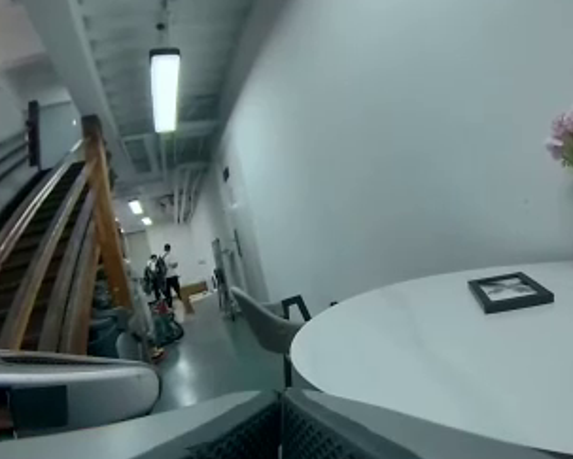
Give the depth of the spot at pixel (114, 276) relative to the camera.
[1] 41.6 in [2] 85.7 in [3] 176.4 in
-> [2]
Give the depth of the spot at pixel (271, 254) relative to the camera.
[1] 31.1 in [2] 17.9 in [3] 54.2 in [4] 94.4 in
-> [4]
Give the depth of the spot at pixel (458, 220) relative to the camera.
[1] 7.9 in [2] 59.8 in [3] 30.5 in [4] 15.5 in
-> [3]
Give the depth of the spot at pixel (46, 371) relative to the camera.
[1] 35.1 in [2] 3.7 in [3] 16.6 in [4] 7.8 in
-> [2]
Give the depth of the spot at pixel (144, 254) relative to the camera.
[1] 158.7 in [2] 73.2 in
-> [1]
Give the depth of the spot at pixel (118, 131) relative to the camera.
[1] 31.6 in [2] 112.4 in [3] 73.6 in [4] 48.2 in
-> [2]
